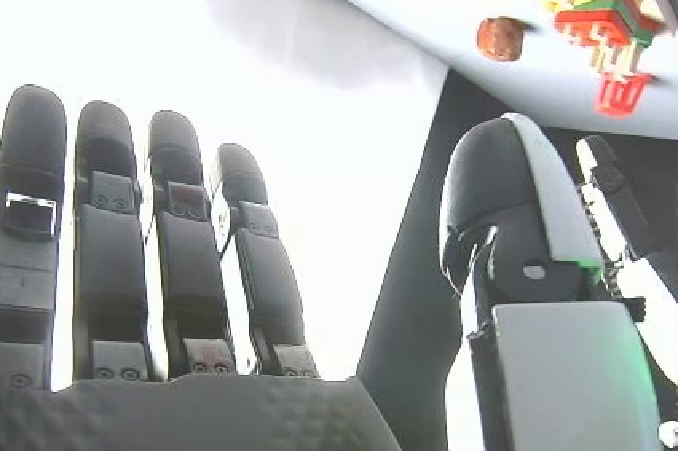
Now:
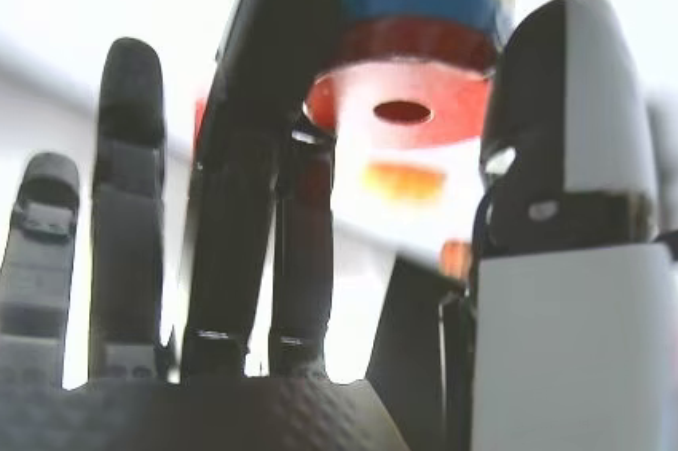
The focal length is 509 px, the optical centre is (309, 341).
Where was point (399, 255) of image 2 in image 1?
[452, 69]
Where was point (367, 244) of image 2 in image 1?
[417, 56]
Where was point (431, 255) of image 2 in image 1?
[476, 63]
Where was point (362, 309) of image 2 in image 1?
[411, 120]
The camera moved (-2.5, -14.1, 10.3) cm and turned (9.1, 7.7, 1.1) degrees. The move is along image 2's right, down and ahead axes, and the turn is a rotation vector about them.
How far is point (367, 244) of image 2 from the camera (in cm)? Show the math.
In image 1: (417, 56)
Lens distortion: too large to triangulate
Estimated depth ≈ 56.0 cm
